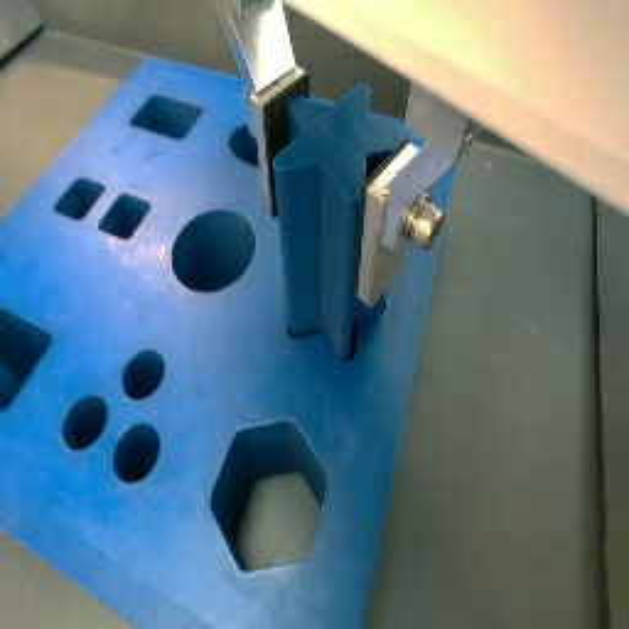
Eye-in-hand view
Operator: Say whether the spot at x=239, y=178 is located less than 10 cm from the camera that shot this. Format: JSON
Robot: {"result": false}
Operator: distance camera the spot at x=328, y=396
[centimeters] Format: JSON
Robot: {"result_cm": 16.2}
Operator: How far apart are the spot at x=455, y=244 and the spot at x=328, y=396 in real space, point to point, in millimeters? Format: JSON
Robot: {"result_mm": 154}
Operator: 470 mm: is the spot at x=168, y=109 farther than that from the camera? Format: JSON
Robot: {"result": false}
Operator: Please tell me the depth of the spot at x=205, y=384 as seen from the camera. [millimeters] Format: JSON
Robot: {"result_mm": 166}
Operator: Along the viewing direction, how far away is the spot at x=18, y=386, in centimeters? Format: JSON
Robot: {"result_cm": 18.4}
